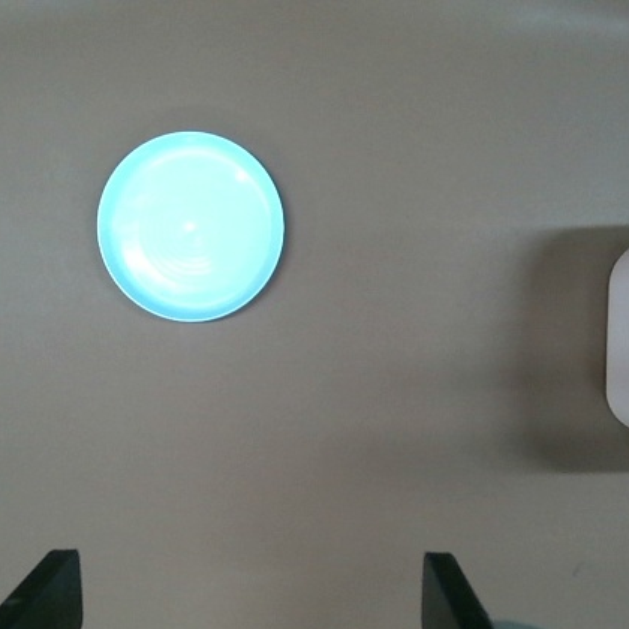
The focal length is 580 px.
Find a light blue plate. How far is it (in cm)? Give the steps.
Pixel: (190, 208)
Edges: (190, 132), (190, 321)
Apparent size = 321 - 132 = 189 px
Physical size: about 18.6 cm
Distance from the camera = focal length * physical size / apparent size = 580 * 18.6 / 189 = 57.1 cm
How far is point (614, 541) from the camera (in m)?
0.625
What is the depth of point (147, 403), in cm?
60.9
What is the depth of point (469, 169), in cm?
58.6
